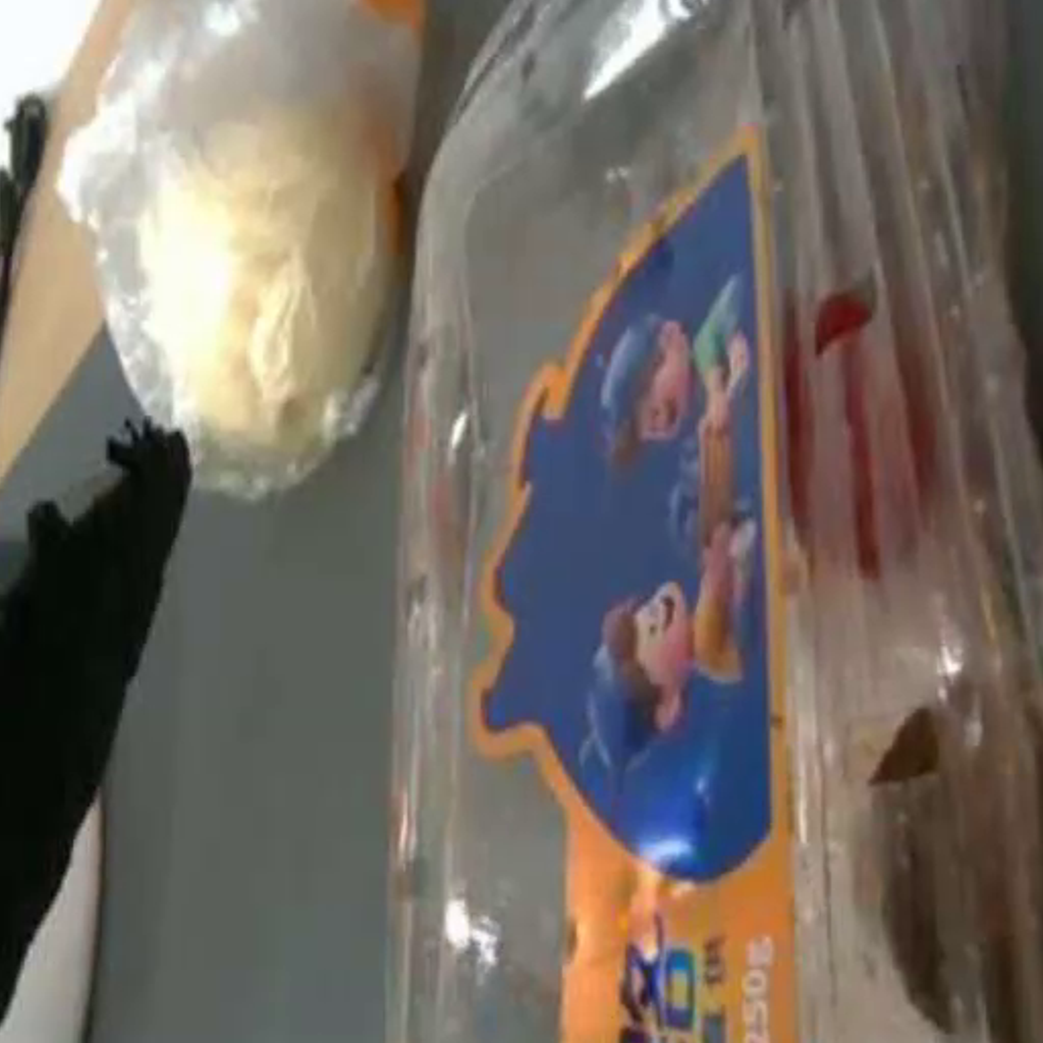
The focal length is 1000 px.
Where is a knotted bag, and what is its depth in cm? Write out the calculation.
Position in the image: (239, 284)
Endpoints: (109, 72), (415, 130)
Size in pixels = sqrt((415 - 109)^2 + (130 - 72)^2) = 311 px
True size ≈ 8.2 cm
Depth = focal length * true size / size in pixels = 1000 * 8.2 / 311 = 26.4 cm
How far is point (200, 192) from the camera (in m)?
0.248
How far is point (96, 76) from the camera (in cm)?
65.4
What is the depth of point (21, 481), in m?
0.564
